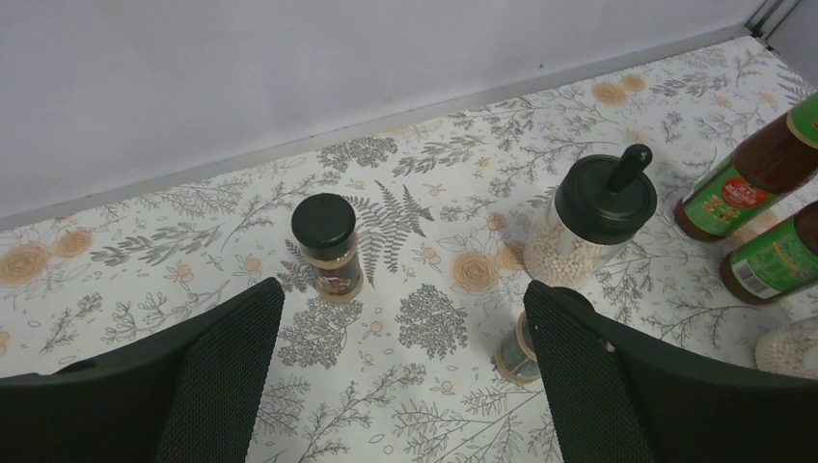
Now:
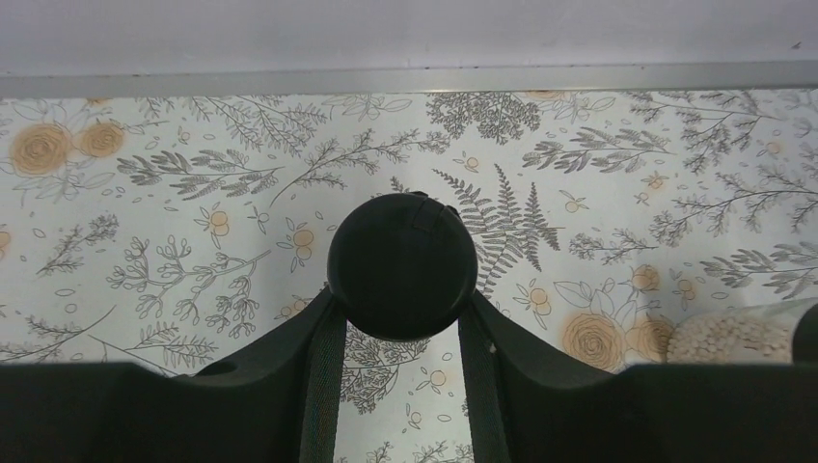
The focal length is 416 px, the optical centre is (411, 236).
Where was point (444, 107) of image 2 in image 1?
[329, 155]
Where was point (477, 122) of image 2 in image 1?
[355, 159]
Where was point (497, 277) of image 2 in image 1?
[397, 249]
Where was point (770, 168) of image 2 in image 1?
[550, 136]
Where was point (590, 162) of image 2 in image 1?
[438, 162]
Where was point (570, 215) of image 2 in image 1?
[435, 197]
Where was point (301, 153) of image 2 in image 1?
[235, 211]
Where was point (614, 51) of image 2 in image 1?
[432, 94]
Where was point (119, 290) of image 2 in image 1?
[113, 344]
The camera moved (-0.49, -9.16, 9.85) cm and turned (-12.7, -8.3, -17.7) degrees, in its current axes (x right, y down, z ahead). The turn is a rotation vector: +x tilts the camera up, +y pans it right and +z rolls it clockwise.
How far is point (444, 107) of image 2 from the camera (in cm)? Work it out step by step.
Match in image 1: (329, 155)
Lens distortion: small
Without the rotation = (329, 155) rotated by (12.7, 8.3, 17.7) degrees = (431, 43)
Parallax in y = 43 - 107 = -64 px
Pixels from centre = 43 - 236 = -193 px
Depth = (focal length × move down - pixels from centre × move ahead) / parallax = (416 × (-9.16) - (-193) × 9.85) / (-64) = (-3810.56 - (-1901.05)) / (-64) = -1909.51 / (-64) = 29.8 cm
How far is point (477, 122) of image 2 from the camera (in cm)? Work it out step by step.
Match in image 1: (355, 159)
Lens distortion: small
Without the rotation = (355, 159) rotated by (12.7, 8.3, 17.7) degrees = (456, 55)
Parallax in y = 55 - 122 = -67 px
Pixels from centre = 55 - 236 = -181 px
Depth = (focal length × move down - pixels from centre × move ahead) / parallax = (416 × (-9.16) - (-181) × 9.85) / (-67) = (-3810.56 - (-1782.85)) / (-67) = -2027.71 / (-67) = 30.3 cm
